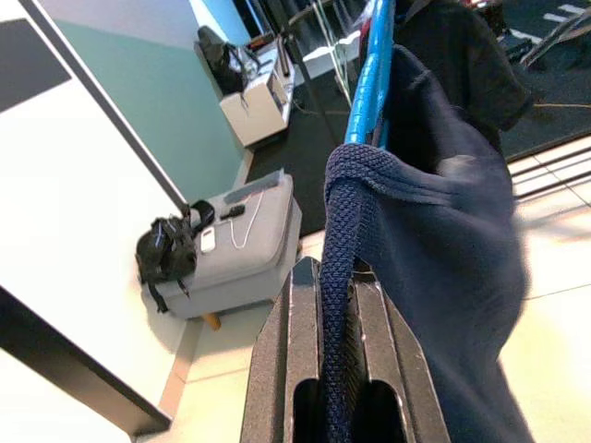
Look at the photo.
What's the straight distance from the ribbed hem seen at (341, 278) over to the point at (410, 170), in mm? Leave out the unit.
38

I need to know if the ribbed hem seen at (341, 278) is closer than 60 millimeters to the camera. (Y/N)
N.

Which would the camera see as farther away: the point at (199, 270) or the point at (372, 310)?
point at (199, 270)

What's the distance from my viewpoint to the point at (284, 340), in mm? Leave out the unit.
73

